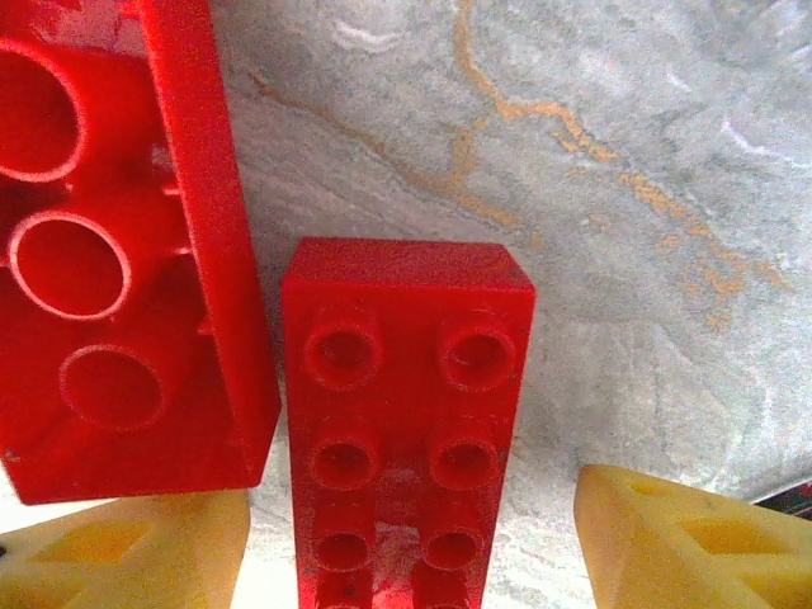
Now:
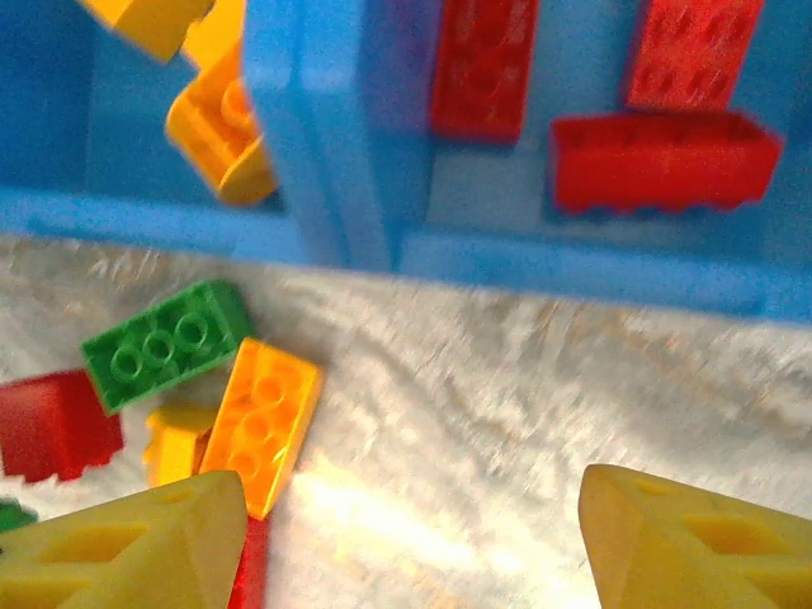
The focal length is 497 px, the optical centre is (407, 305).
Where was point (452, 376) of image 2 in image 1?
out of view
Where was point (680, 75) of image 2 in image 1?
out of view
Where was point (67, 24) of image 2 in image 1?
out of view
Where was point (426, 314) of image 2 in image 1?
out of view
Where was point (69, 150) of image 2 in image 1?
out of view
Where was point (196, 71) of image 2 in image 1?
out of view
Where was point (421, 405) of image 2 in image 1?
out of view
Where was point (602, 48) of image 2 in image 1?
out of view
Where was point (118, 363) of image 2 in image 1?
out of view
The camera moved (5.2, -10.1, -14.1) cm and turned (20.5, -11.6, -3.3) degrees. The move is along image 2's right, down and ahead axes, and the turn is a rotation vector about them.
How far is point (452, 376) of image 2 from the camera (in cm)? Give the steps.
In image 1: out of view, so can't triangulate
Estimated depth ≈ 20.2 cm
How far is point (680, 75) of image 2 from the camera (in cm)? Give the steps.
In image 1: out of view, so can't triangulate
Estimated depth ≈ 15.9 cm
